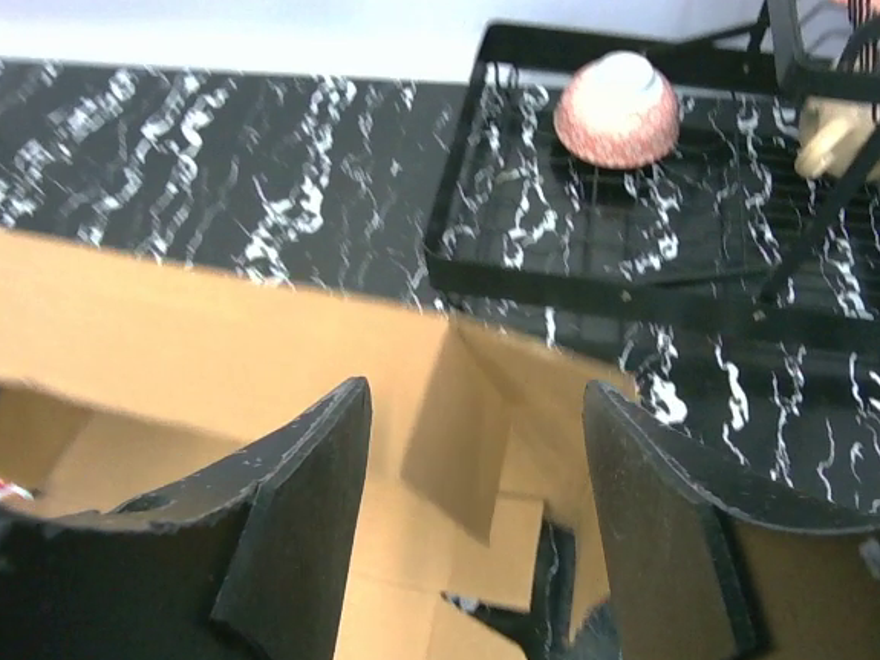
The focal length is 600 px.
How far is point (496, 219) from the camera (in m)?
0.543
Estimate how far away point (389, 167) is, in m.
0.579
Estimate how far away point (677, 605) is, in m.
0.079
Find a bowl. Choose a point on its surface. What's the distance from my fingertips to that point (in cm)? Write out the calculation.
Where the fingertips would meet: pixel (474, 394), depth ≈ 14.9 cm
Bowl: pixel (617, 117), depth ≈ 51.6 cm
Forward = object depth - fingertip depth = 51.6 - 14.9 = 36.7 cm
Right of the fingertips ≈ 11.9 cm
Down from the fingertips ≈ -19.1 cm
Total distance = √(forward² + right² + down²) = √(36.7² + 11.9² + (-19.1)²) = 43.1 cm
